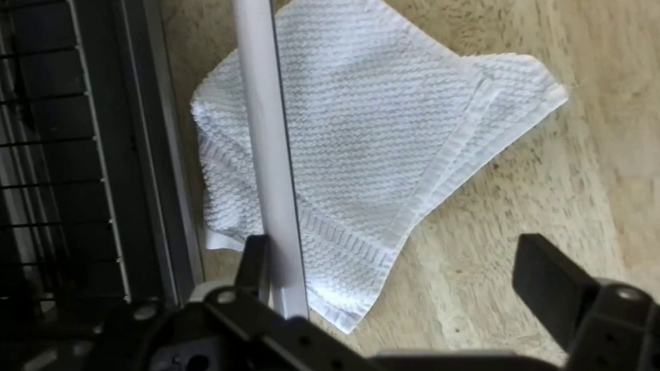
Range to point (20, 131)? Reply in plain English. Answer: The estimated depth of point (20, 131) from the camera is 10.7in.
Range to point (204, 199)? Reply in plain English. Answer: The estimated depth of point (204, 199) from the camera is 12.7in.
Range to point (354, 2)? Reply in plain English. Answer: The estimated depth of point (354, 2) from the camera is 10.9in.
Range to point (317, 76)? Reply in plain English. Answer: The estimated depth of point (317, 76) from the camera is 11.3in.
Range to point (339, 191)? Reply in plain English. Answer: The estimated depth of point (339, 191) from the camera is 12.1in.
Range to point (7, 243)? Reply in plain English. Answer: The estimated depth of point (7, 243) from the camera is 11.6in.
